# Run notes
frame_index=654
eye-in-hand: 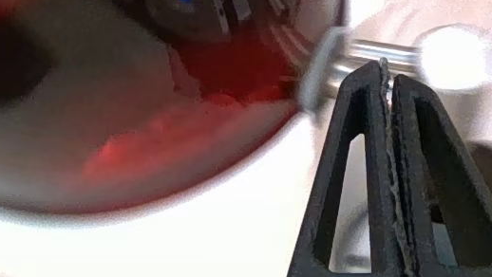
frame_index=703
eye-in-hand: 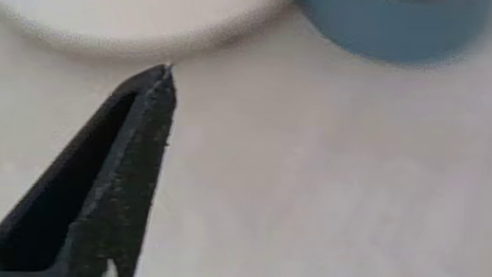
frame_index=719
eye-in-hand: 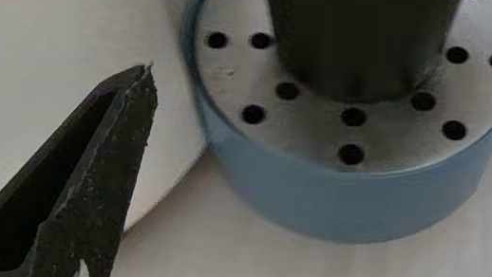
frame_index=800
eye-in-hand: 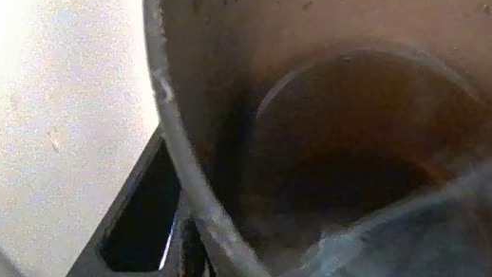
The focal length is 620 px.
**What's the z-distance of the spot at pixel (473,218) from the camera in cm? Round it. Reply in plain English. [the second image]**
From where the picture was taken, the spot at pixel (473,218) is about 29 centimetres away.

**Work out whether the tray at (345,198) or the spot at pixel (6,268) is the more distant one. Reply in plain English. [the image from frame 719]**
Of the tray at (345,198) and the spot at pixel (6,268), the more remote from the camera is the tray at (345,198).

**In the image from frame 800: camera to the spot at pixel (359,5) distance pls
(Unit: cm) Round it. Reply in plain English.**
The spot at pixel (359,5) is at a depth of 10 centimetres.

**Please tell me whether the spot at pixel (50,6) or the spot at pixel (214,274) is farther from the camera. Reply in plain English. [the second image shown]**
Of the spot at pixel (50,6) and the spot at pixel (214,274), the one sitting further away is the spot at pixel (50,6).

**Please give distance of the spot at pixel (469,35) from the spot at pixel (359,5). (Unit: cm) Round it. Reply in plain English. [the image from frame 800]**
The segment joining the spot at pixel (469,35) and the spot at pixel (359,5) has a length of 2 centimetres.

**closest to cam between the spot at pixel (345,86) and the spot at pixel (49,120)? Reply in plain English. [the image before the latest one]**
Comparing how far the spot at pixel (345,86) and the spot at pixel (49,120) are from the camera, the nearer is the spot at pixel (49,120).

